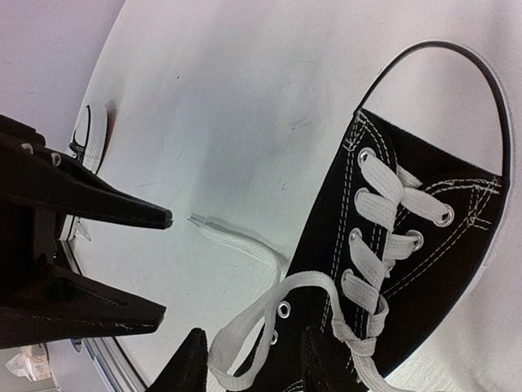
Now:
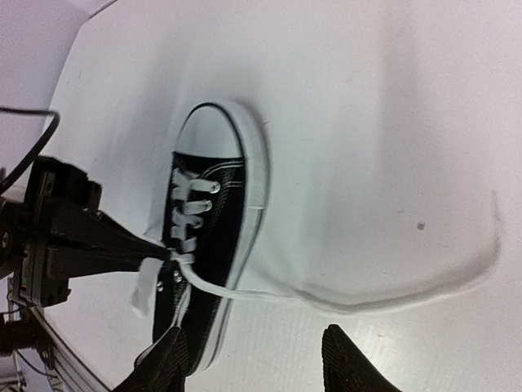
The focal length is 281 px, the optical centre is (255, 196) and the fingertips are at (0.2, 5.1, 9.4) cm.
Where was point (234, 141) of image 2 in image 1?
[498, 144]
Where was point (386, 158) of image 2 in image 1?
out of view
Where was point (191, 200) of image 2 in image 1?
[398, 231]
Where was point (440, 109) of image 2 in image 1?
out of view
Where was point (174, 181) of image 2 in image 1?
[364, 175]
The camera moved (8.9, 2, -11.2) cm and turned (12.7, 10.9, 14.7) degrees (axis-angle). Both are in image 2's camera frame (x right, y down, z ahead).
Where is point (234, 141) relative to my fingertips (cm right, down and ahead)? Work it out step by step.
Match in image 1: (498, 144)
Lens distortion: too large to triangulate
Depth: about 21.3 cm
Right of the camera = (x - centre x) * depth / focal length = (234 - 255) * 21.3 / 281 = -1.6 cm
Down from the camera = (y - centre y) * depth / focal length = (141 - 196) * 21.3 / 281 = -4.2 cm
Offset = (right, down, depth) - fingertips = (-1.6, -4.2, 21.3) - (0.2, 5.1, 9.4) = (-1.8, -9.3, 11.9) cm
Between the fingers? no
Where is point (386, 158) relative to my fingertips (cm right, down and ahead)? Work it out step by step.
Match in image 1: out of view, so can't triangulate
Depth: about 18.9 cm
Right of the camera: about 9.6 cm
Down from the camera: about -2.8 cm
Offset = (right, down, depth) - fingertips = (9.6, -2.8, 18.9) - (0.2, 5.1, 9.4) = (9.4, -7.9, 9.5) cm
Between the fingers? no
